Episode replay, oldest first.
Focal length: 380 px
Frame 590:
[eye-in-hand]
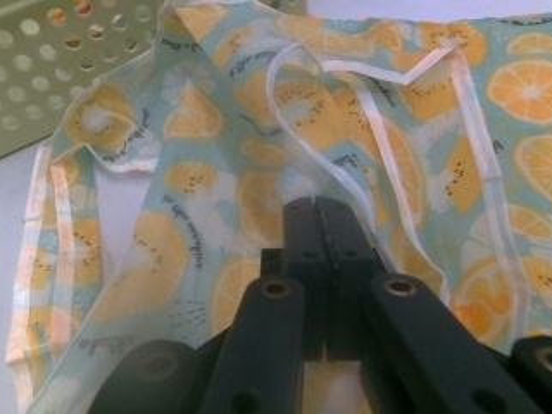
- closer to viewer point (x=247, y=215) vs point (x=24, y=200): point (x=247, y=215)
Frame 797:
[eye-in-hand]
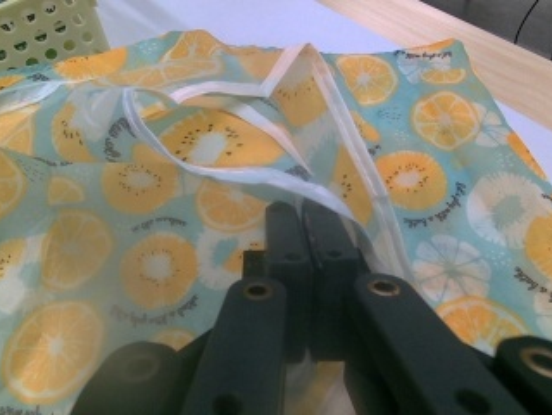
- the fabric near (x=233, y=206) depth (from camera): 16.6 centimetres
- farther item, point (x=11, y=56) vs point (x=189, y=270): point (x=11, y=56)
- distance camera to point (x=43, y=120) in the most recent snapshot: 17.4 centimetres
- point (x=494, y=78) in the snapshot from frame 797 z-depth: 32.3 centimetres
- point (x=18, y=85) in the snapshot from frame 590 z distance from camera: 22.2 centimetres
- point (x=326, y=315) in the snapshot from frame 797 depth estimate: 8.2 centimetres
